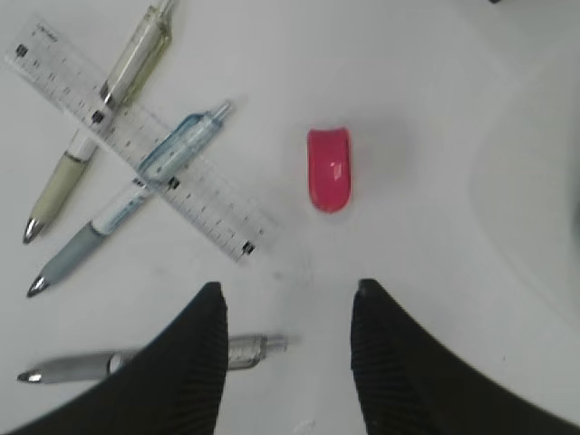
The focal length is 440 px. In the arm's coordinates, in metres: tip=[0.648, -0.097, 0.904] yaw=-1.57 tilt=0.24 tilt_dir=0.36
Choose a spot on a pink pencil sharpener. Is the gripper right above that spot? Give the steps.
Pink pencil sharpener: at (329, 169)
Going straight down, the gripper lands at: (302, 205)
Gap right in the picture ≈ 0.013 m
Gap up in the picture ≈ 0.023 m
Picture right, in the arm's axes = (cos(yaw), sin(yaw)) = (cos(-1.57), sin(-1.57)) = (0.001, -1.000)
Picture up, in the arm's axes = (-sin(yaw), cos(yaw)) = (1.000, 0.001)
Move = gap right × picture right + gap up × picture up = 0.013 × (0.001, -1.000) + 0.023 × (1.000, 0.001) = (0.023, -0.013) m
Target = tip + move = (0.648, -0.097) + (0.023, -0.013) = (0.671, -0.110) m
Distance to move = √(0.023² + (-0.013)²) = 0.026 m
Lined up (within 0.02 m)? 0.026 ≥ 0.02, so no
